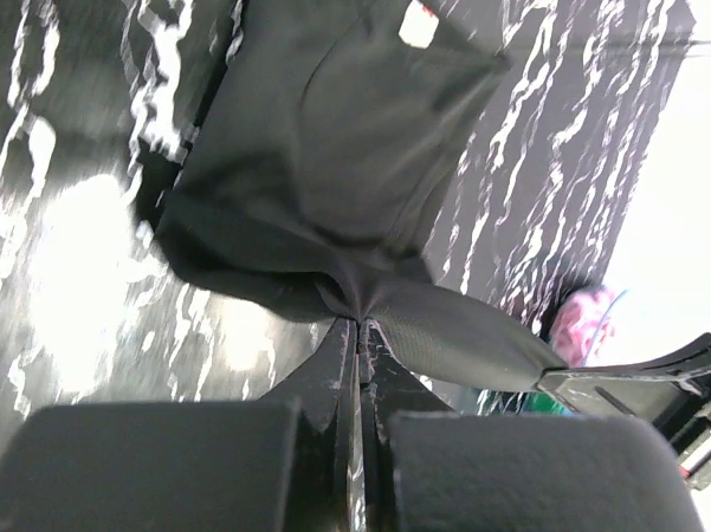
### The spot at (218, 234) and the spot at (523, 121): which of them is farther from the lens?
The spot at (523, 121)

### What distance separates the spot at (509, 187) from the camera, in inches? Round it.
19 inches

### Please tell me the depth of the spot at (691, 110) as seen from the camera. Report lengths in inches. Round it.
28 inches

